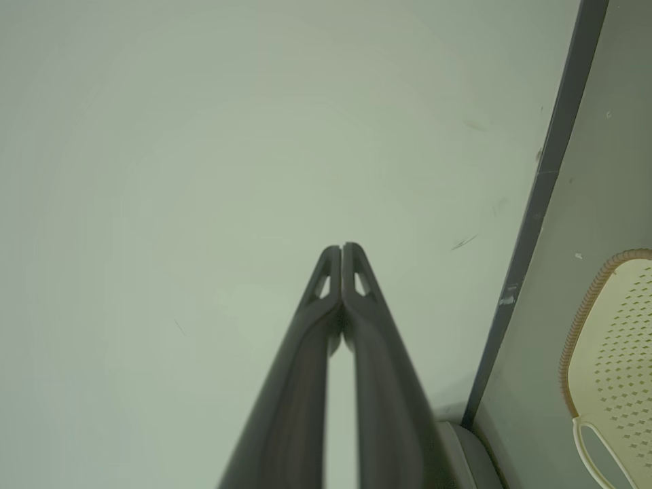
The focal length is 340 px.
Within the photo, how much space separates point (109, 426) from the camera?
769 millimetres

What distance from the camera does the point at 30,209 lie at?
50.9 centimetres

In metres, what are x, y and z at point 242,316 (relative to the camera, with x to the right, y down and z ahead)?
(-0.178, 0.155, 0.715)

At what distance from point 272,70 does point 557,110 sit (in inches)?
18.81

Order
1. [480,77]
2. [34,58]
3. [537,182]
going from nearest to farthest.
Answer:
[34,58] < [480,77] < [537,182]

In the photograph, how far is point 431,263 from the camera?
0.732m

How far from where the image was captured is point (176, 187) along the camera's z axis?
0.535 m

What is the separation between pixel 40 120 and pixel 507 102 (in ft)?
2.291

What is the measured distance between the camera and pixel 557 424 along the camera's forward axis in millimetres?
655

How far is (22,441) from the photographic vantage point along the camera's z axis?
2.218 ft

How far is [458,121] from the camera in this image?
1.783 ft

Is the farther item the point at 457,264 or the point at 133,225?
the point at 457,264

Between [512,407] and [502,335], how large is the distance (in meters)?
0.179

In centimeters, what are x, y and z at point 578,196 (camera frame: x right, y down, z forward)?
(41.8, -7.9, 54.2)

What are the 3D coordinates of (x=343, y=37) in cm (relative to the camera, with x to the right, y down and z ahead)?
(2.4, -28.0, 44.4)

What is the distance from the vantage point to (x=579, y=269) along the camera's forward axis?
0.559 m

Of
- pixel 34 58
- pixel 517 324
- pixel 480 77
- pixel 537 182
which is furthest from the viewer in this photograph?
pixel 517 324

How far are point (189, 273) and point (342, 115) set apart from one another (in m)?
0.404

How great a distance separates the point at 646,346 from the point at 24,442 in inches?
45.19

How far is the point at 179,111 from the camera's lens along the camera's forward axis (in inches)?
18.45

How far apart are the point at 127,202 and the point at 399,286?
0.564m

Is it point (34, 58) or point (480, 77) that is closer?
point (34, 58)

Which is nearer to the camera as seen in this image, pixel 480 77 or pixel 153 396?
pixel 480 77
